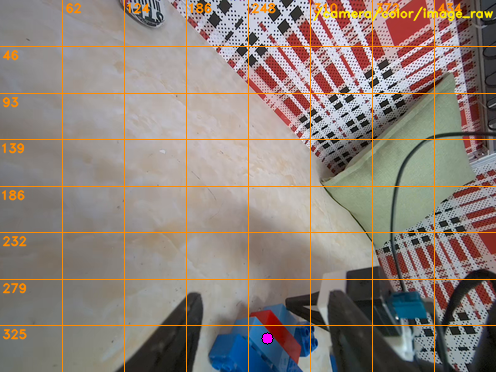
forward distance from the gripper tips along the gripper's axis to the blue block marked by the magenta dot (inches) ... 2.6
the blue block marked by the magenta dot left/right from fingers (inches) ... 0.1 right
